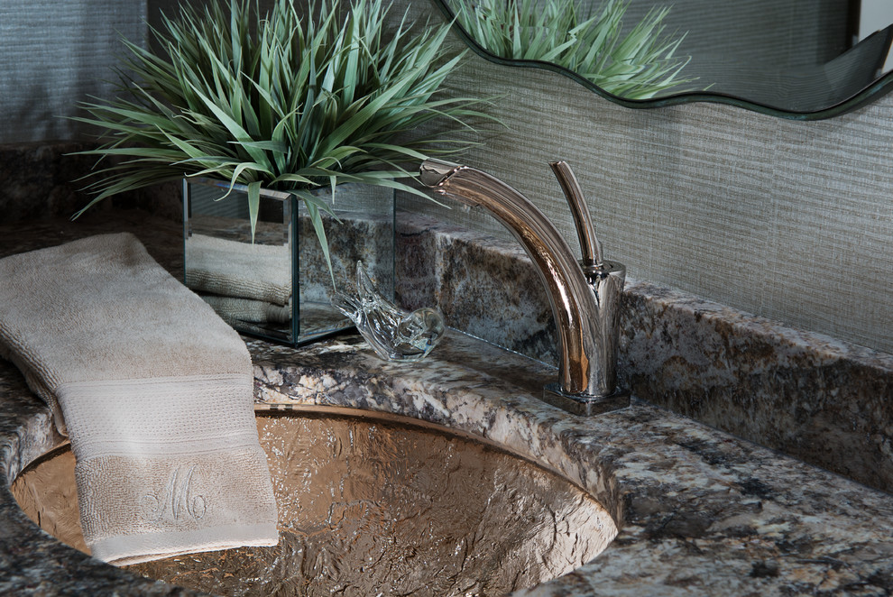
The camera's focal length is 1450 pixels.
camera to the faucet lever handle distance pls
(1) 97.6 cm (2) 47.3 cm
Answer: (1)
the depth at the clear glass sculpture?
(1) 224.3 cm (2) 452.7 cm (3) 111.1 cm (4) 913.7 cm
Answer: (3)
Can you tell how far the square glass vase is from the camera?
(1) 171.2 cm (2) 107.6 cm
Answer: (2)
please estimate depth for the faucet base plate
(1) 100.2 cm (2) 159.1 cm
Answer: (1)
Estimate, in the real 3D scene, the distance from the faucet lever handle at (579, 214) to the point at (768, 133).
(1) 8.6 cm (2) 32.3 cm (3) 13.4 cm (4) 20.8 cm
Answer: (3)
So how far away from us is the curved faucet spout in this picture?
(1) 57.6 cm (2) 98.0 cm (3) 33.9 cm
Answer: (2)
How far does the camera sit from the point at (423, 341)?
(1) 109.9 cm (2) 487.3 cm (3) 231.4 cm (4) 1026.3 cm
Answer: (1)
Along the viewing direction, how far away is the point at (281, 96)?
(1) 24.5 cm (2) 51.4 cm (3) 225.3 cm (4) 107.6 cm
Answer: (4)
